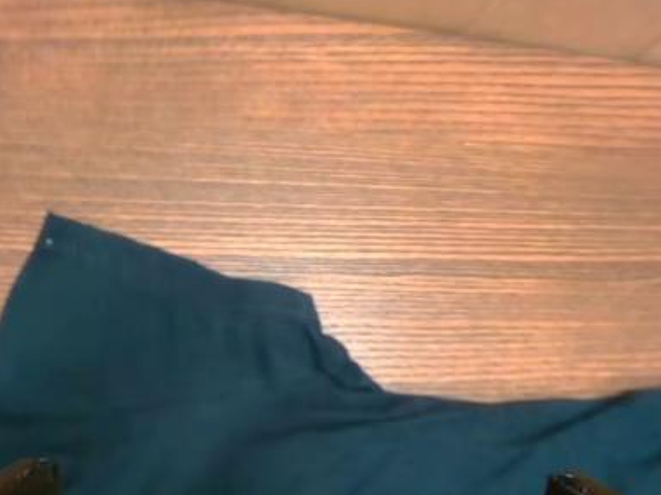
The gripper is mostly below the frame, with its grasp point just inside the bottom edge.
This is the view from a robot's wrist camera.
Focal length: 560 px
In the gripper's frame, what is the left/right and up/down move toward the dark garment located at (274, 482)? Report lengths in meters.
left: 0.014; down: 0.131

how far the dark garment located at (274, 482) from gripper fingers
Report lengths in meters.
0.188

